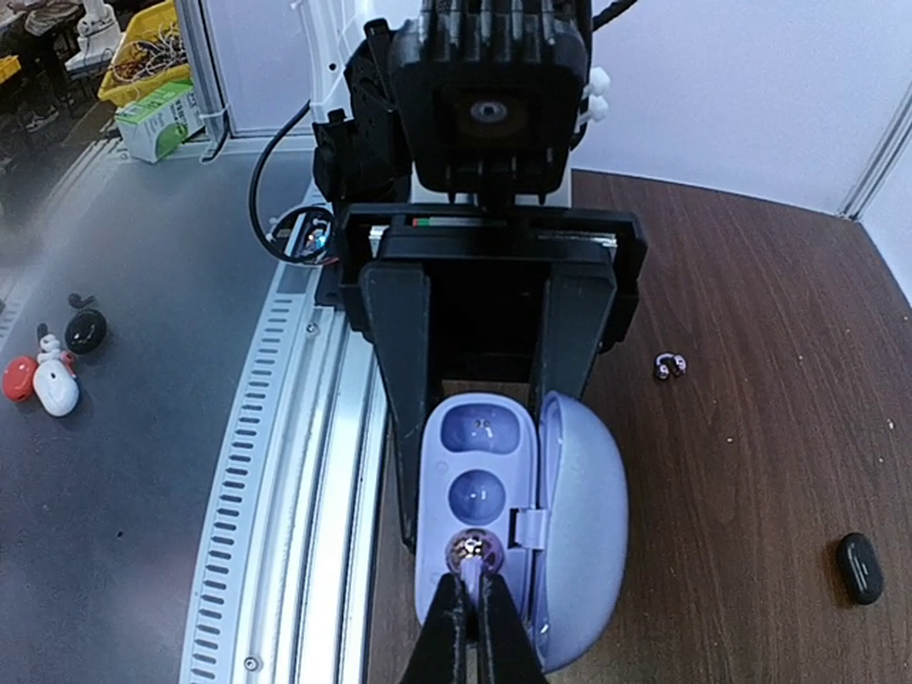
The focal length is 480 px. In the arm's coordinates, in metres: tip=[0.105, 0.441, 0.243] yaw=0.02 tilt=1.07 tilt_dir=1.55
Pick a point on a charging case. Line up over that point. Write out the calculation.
Charging case: pixel (546, 488)
Spot straight below the gripper: (445, 637)
Error right in the picture ≈ 0.016 m
Error up in the picture ≈ 0.022 m
Picture right, in the arm's axes = (cos(yaw), sin(yaw)) = (cos(0.02), sin(0.02)) = (1.000, 0.020)
Picture up, in the arm's axes = (-sin(yaw), cos(yaw)) = (-0.020, 1.000)
Move = error right * picture right + error up * picture up = 0.016 * (1.000, 0.020) + 0.022 * (-0.020, 1.000) = (0.016, 0.022) m
Goal = tip + move = (0.105, 0.441) + (0.016, 0.022) = (0.121, 0.463) m
Distance to move = sqrt(0.016^2 + 0.022^2) = 0.027 m
Lined up before moving (within 0.02 m)? 0.027 >= 0.02, so no
